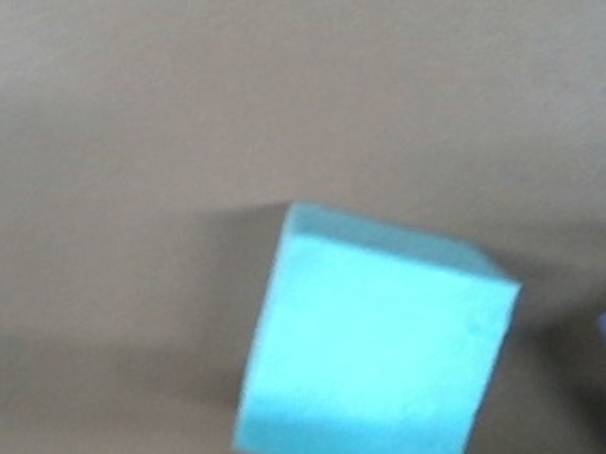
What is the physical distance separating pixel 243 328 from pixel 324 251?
0.241ft

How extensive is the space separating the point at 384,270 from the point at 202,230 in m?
0.08

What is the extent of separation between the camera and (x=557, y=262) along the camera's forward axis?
0.27 meters

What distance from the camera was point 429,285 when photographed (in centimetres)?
21.3

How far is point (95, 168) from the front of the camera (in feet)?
0.87

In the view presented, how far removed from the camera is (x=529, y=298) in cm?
27.3

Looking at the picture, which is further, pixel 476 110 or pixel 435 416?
pixel 476 110

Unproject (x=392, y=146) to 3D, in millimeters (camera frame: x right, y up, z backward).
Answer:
(27, 25, -265)

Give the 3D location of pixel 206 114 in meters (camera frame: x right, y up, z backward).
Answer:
(-0.031, 0.036, -0.263)

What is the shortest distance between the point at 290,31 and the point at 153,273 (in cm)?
8.9

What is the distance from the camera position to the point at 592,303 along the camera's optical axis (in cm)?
27.4

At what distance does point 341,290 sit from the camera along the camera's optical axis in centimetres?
21.2

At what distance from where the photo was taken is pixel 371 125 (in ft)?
0.87

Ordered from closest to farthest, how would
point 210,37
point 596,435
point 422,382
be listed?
point 422,382, point 210,37, point 596,435

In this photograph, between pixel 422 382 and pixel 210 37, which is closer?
pixel 422 382

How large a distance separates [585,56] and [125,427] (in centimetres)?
18.9

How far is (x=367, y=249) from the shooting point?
213mm
